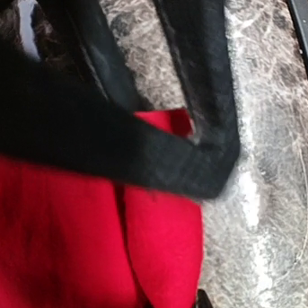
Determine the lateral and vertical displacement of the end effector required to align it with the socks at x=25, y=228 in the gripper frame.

0.050 m left, 0.020 m up.

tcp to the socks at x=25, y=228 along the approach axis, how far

0.010 m.

